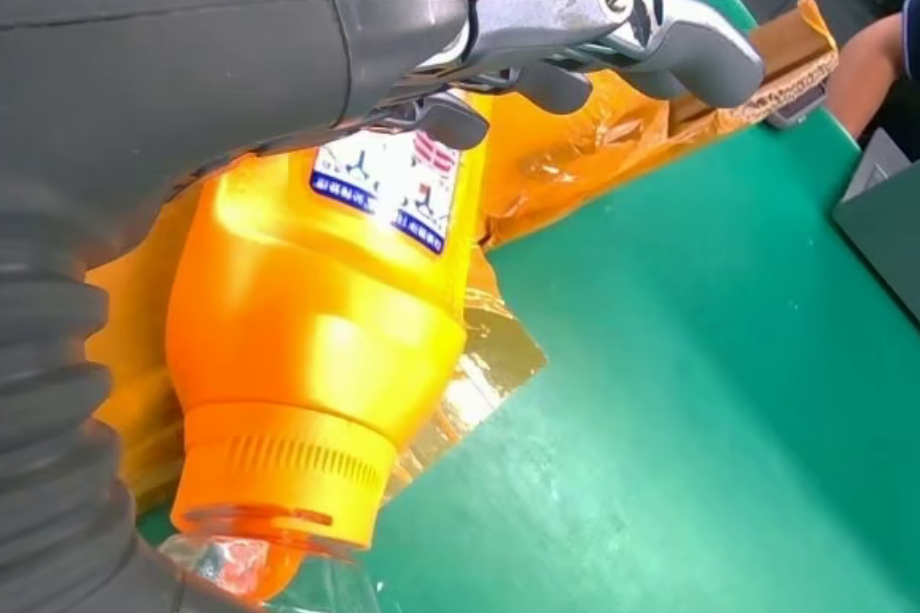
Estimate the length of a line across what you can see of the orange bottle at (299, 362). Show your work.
Actual size ≈ 6.3 cm
Opposite edges: (167, 348), (447, 379)
Size in the image = √((447 - 167)² + (379 - 348)²) = 282 px
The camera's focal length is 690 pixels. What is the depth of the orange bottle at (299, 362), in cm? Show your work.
Depth = focal length × actual size / size in the image = 690 × 6.3 / 282 = 15.4 cm
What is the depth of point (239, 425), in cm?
13.8
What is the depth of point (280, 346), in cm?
14.2
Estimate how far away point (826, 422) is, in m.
0.344
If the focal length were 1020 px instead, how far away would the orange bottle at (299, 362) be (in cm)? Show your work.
Depth = focal length × actual size / size in the image = 1020 × 6.3 / 282 = 22.8 cm
